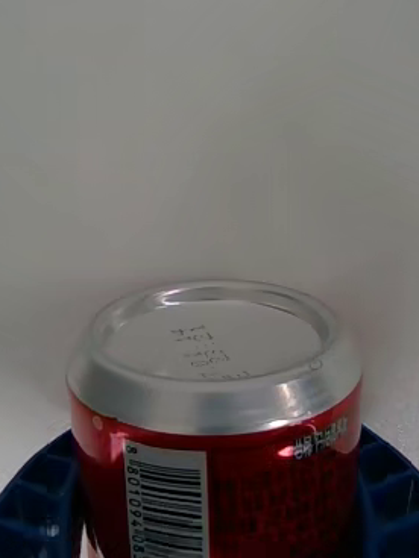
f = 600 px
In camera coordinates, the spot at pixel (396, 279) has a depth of 12.6 cm.
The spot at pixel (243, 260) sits 12.9 cm from the camera.
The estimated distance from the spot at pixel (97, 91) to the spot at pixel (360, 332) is 7.6 cm.
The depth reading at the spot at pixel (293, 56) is 11.4 cm.
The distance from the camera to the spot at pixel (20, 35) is 11.9 cm.
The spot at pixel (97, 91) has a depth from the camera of 12.0 cm.
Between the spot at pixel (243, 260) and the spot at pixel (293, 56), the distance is 4.3 cm.
